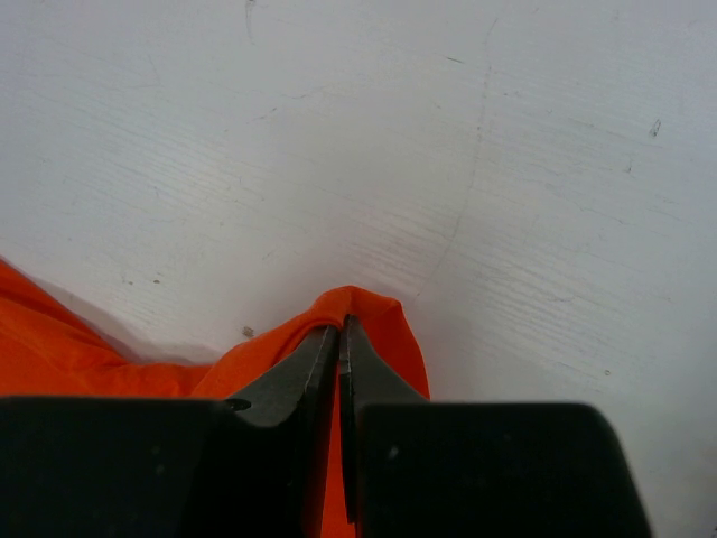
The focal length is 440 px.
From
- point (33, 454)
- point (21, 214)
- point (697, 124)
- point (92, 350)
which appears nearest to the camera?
point (33, 454)

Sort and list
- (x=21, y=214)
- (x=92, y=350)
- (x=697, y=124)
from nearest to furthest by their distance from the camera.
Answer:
1. (x=697, y=124)
2. (x=92, y=350)
3. (x=21, y=214)

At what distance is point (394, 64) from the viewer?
19.7 centimetres

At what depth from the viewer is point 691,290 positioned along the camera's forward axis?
0.175 m

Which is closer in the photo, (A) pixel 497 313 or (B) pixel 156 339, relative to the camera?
(A) pixel 497 313

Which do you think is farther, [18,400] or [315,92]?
[315,92]

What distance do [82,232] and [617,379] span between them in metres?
0.266

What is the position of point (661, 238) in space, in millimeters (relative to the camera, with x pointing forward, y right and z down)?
(177, 123, -15)

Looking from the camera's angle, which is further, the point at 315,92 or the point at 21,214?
the point at 21,214

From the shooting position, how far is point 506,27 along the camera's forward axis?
0.188m

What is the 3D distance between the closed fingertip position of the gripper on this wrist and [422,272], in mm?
61

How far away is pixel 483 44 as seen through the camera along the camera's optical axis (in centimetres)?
19.0

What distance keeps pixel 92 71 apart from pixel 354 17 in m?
0.140

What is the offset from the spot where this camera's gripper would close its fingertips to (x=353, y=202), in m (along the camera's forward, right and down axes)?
(0.052, 0.004, -0.050)

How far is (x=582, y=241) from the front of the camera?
7.20 inches

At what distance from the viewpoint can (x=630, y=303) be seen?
0.180 meters

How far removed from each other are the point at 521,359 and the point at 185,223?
0.170 metres

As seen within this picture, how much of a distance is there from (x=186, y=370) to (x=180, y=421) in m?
0.196

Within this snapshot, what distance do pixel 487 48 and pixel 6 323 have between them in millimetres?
271

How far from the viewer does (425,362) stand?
0.643 ft

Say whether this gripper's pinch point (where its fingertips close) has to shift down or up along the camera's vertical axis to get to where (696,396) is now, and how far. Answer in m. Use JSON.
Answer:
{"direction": "down", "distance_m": 0.032}

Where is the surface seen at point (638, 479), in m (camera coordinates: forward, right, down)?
(0.180, 0.116, 0.084)

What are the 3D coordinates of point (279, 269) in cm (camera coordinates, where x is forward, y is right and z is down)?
(20.8, -3.8, -0.3)

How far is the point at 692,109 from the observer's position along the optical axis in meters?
0.174

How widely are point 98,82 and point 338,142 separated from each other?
0.135m

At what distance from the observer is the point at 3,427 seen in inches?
1.25

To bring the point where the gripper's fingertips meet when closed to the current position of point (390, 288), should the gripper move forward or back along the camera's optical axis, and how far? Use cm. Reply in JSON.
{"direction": "forward", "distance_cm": 4.9}
